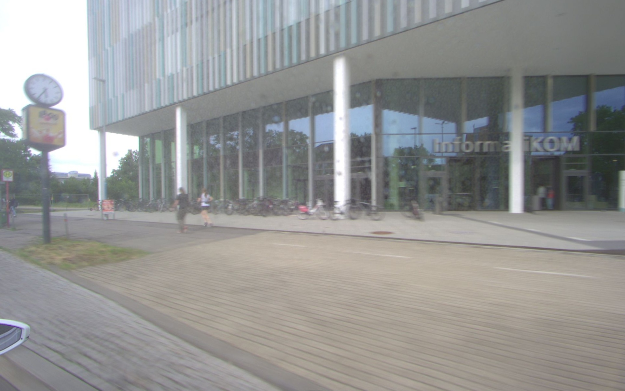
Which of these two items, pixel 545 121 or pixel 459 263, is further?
pixel 545 121

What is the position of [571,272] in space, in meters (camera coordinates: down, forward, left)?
(1.17, 5.49, -4.44)

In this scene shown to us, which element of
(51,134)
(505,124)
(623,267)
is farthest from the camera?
(505,124)

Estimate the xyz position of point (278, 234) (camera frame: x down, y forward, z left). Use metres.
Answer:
(1.11, 11.33, 1.23)

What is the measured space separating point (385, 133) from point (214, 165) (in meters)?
16.5

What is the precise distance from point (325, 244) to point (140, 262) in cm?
454

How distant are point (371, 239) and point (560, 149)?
55.2 ft

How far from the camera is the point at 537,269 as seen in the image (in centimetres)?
570

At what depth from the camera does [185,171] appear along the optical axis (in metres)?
24.8

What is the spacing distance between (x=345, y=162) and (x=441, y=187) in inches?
279

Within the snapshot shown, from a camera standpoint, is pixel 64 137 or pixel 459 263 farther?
pixel 64 137

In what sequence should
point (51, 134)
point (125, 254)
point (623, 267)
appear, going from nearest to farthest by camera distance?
point (623, 267), point (125, 254), point (51, 134)

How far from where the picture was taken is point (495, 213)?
17581 mm

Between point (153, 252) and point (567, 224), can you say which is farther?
point (567, 224)

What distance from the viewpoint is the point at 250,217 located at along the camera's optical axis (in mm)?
18620

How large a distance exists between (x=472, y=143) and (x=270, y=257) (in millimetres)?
16588

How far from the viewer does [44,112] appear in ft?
33.8

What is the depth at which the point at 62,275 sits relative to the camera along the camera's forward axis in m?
6.46

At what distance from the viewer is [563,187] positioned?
63.0 ft

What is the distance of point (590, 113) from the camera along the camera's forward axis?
19.1 meters

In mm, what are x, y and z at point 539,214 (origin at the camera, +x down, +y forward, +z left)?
(660, 16821, -11925)

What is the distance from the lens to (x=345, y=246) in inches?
331

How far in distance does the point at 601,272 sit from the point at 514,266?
4.16 ft
